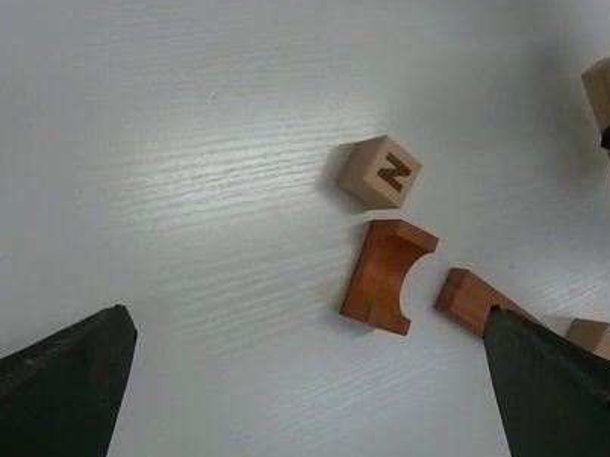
Operator: A tool is carried from the tan block @ (604, 82) straight over to the small cube @ (379, 174). Does it head left or right in the picture?
Robot: left
Operator: Which of the small cube @ (379, 174) or the tan block @ (604, 82) has the larger y coordinate if y increases upward in the image?
Robot: the tan block
Operator: If the small cube @ (379, 174) stays put and the tan block @ (604, 82) is nudged sideways toward it, is the tan block @ (604, 82) nudged right or left?
Robot: left
